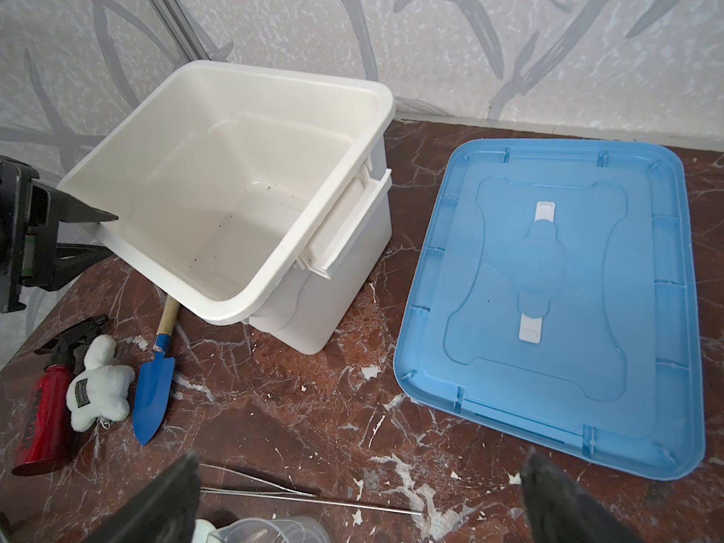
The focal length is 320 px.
The correct sideways move for the gripper to avoid the wooden handle is to the right.
The blue lid is placed, relative to the wooden handle, to the right in this shot.
